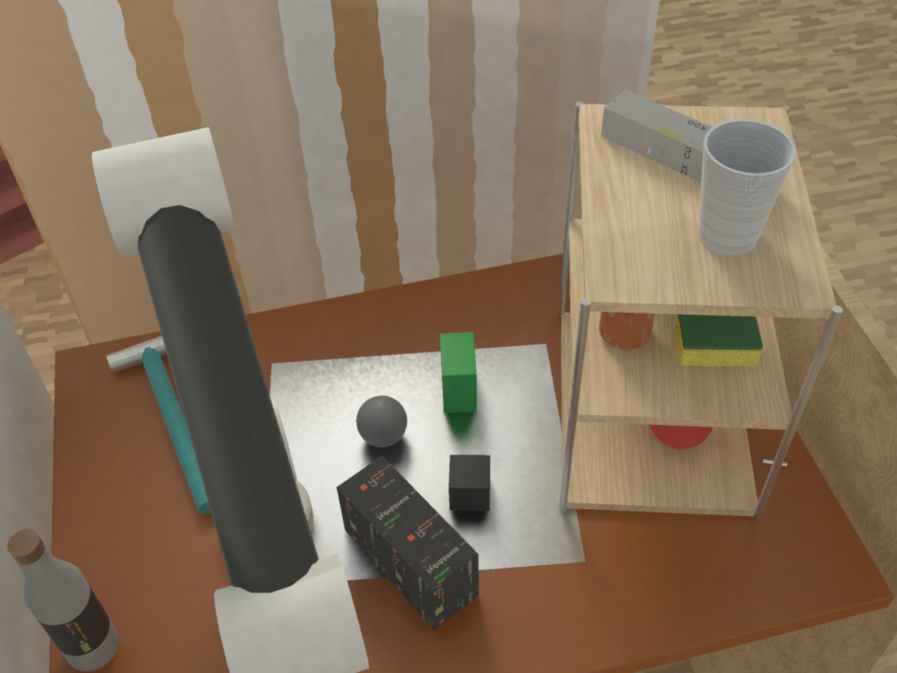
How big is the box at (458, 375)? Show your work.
Real size ~ 10.4 cm
Endpoints: (457, 332), (460, 411)
Size in the image = sqrt((460 - 457)**2 + (411 - 332)**2) = 79 px
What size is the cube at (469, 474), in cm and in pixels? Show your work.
Real size ~ 6.8 cm
Endpoints: (469, 455), (469, 510)
Size in the image = 510 - 455 = 55 px
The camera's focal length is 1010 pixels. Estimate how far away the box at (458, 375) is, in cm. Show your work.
Distance from the camera = focal length * real size / size in the image = 1010 * 10.4 / 79 = 133.0 cm
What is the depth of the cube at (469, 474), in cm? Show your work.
Distance from the camera = focal length * real size / size in the image = 1010 * 6.8 / 55 = 124.9 cm
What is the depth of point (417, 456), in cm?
130.4
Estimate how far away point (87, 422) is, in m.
1.355
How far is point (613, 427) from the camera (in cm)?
131.0
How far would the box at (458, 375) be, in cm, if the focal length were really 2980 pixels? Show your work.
Distance from the camera = focal length * real size / size in the image = 2980 * 10.4 / 79 = 392.3 cm
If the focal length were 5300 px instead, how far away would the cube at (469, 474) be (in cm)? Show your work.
Distance from the camera = focal length * real size / size in the image = 5300 * 6.8 / 55 = 655.3 cm
